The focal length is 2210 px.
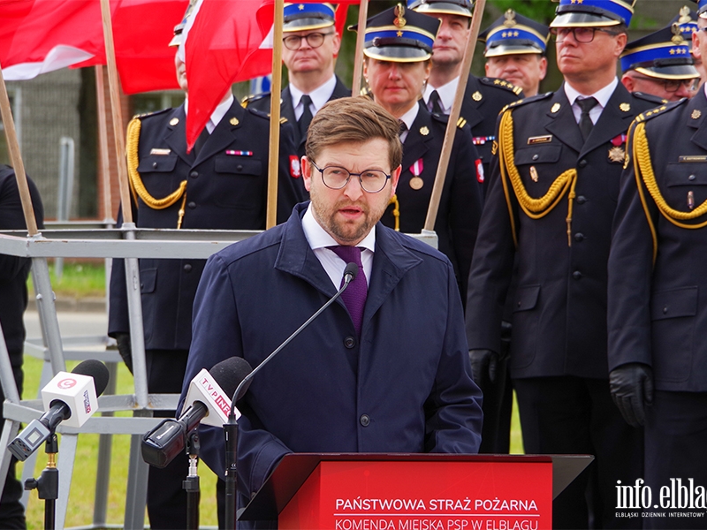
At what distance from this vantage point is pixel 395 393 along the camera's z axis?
560 cm

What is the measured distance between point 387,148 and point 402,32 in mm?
4935

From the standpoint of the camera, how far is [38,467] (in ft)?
45.4

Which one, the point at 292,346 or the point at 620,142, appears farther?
the point at 620,142

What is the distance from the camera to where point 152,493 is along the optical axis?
933 centimetres

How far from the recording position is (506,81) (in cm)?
1298

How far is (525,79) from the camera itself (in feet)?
45.6

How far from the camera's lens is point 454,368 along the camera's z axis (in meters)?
5.89

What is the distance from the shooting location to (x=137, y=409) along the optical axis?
7615mm

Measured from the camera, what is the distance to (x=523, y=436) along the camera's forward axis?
9.48m

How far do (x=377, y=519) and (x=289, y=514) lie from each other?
0.45m

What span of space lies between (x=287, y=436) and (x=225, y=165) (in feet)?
14.4

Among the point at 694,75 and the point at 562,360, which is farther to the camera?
the point at 694,75

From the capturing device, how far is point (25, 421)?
277 inches

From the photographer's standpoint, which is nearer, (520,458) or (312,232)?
(520,458)

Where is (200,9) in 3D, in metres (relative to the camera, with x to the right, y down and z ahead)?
(-0.57, -0.95, 8.21)

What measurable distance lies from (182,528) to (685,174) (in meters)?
2.78

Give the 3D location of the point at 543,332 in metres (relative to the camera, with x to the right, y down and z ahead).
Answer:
(0.78, 0.28, 9.16)

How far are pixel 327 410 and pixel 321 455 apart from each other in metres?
1.12

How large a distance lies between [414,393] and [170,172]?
4.51 meters

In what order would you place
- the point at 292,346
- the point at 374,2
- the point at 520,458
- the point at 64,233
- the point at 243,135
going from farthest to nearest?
the point at 374,2 → the point at 243,135 → the point at 64,233 → the point at 292,346 → the point at 520,458

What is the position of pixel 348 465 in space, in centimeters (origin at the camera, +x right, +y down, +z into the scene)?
(-1, 40, 442)

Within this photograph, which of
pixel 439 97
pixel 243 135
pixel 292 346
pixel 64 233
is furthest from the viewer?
pixel 439 97
